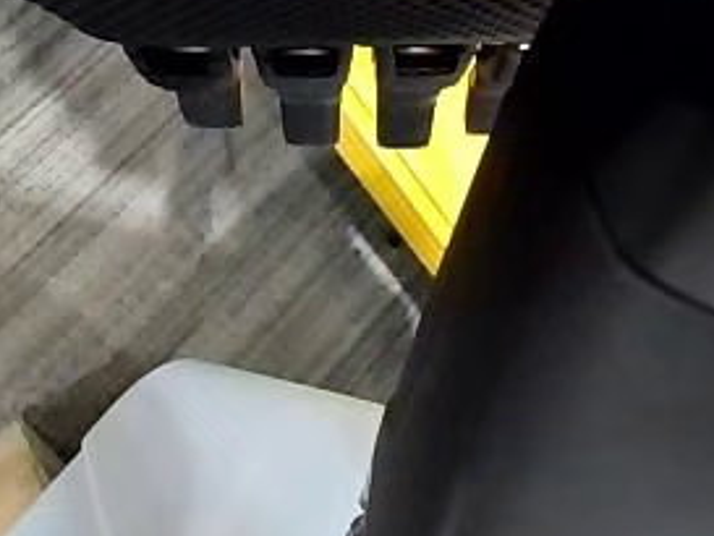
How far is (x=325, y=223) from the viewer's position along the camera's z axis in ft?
2.217

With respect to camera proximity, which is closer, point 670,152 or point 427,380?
point 670,152

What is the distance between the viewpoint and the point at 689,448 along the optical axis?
70 mm

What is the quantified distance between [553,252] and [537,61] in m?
0.016

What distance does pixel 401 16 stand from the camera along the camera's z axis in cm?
8.2

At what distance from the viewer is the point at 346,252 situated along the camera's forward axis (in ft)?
2.270

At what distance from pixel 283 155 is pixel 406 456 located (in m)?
0.574

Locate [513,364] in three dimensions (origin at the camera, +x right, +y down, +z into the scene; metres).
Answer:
(0.014, 0.009, 0.071)

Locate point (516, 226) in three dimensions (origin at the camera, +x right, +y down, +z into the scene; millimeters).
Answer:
(13, -3, 67)

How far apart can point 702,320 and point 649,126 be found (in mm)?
16

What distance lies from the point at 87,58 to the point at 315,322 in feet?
0.925

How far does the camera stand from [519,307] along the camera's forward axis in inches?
2.69

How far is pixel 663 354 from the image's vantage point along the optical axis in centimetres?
6.4

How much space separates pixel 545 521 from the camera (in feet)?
0.254

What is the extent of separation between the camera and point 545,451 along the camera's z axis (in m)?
0.073

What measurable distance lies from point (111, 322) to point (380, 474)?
0.552 m

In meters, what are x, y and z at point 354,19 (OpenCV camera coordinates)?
(0.000, -0.026, 0.082)

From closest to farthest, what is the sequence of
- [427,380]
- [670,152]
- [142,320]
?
1. [670,152]
2. [427,380]
3. [142,320]

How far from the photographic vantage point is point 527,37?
8.9 centimetres

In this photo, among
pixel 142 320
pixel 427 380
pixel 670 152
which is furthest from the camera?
pixel 142 320

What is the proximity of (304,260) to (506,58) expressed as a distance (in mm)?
535
